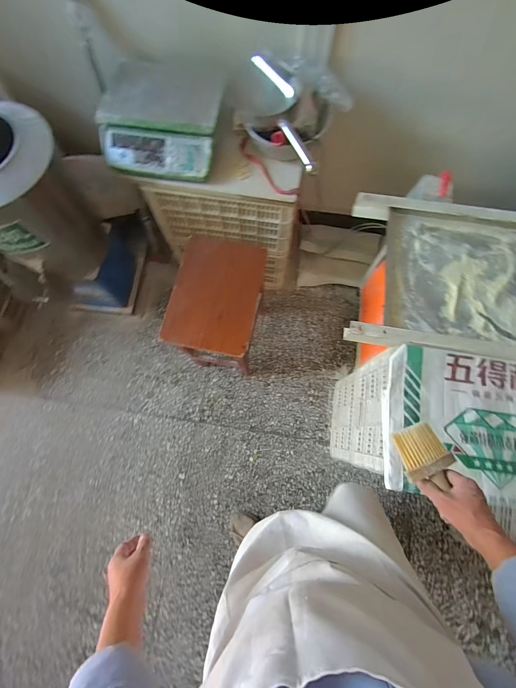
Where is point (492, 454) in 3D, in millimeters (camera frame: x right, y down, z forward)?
(549, 258, 702)

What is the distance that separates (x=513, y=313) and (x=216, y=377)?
1054 millimetres

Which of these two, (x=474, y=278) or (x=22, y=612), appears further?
(x=22, y=612)

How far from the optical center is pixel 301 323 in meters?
1.415

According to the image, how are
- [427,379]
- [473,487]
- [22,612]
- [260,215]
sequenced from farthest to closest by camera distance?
[22,612] > [260,215] > [427,379] > [473,487]

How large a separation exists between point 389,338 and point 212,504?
37.05 inches

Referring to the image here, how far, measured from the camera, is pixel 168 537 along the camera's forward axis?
1166mm

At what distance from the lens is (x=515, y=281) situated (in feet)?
2.880

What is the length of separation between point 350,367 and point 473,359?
61.7 cm

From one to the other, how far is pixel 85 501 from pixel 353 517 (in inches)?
42.61

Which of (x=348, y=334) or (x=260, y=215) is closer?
(x=348, y=334)

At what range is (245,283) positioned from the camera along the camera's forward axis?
0.900 metres

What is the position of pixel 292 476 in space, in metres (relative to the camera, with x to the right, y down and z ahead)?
(0.141, 0.546, 1.237)

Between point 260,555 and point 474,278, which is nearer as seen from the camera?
point 260,555

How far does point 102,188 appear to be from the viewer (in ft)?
3.859

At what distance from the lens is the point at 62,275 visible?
104.4 centimetres

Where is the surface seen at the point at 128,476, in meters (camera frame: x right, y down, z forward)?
(-0.531, 0.542, 1.227)

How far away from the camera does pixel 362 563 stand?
1.856 feet

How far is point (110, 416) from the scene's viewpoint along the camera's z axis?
4.263ft

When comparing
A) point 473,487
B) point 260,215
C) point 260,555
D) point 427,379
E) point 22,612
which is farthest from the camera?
point 22,612

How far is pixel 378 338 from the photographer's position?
774 millimetres

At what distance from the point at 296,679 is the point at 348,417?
38.11 inches

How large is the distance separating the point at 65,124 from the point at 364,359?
67.47 inches
